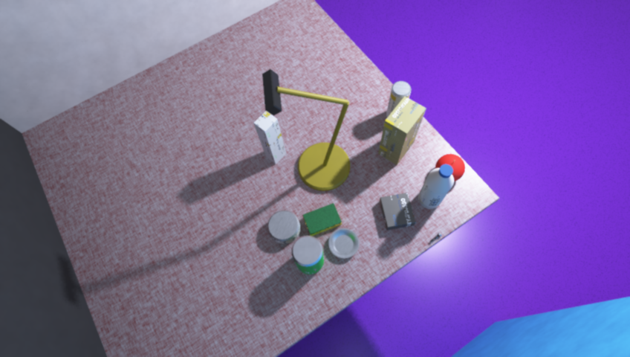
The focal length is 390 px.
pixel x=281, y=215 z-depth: 103.4cm
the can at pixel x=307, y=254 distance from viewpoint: 91.2cm
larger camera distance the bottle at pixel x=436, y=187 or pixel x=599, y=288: pixel x=599, y=288
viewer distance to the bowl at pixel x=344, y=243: 102.5cm
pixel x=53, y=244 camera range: 102.0cm
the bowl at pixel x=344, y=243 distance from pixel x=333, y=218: 7.2cm
